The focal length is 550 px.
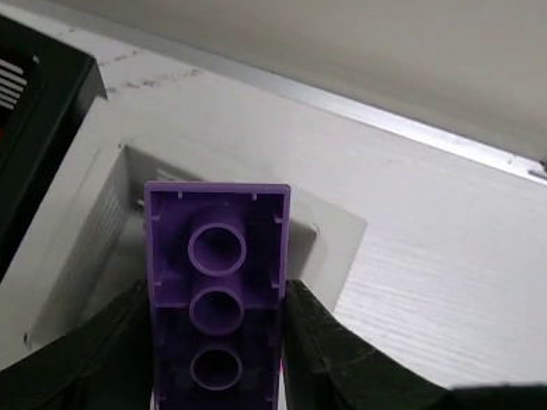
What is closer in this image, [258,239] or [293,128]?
[258,239]

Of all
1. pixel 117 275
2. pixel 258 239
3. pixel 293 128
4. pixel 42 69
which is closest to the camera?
pixel 258 239

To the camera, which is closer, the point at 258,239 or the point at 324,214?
the point at 258,239

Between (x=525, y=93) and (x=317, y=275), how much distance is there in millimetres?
206

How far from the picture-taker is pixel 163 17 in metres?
0.332

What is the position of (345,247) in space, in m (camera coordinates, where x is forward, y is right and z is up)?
(0.197, 0.025, -0.015)

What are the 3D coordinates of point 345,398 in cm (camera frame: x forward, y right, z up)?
(6.9, 0.9, -2.4)

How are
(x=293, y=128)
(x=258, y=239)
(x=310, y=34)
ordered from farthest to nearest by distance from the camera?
(x=293, y=128), (x=310, y=34), (x=258, y=239)

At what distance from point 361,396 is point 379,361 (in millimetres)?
19

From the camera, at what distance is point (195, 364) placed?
0.132 metres

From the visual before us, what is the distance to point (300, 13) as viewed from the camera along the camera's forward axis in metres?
0.303

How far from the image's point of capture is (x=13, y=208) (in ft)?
0.582

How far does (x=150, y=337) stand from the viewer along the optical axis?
0.426 feet

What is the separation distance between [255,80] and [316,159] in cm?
6.3

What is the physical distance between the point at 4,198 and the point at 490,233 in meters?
0.287

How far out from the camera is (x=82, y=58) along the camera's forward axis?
0.625 ft

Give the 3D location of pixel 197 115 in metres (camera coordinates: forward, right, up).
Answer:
(0.330, -0.046, 0.053)

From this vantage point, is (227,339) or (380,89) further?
(380,89)

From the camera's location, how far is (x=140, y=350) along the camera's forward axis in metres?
0.117

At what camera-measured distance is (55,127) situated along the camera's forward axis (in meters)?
0.185

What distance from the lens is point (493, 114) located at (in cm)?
35.9

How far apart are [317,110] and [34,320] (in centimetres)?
22.6
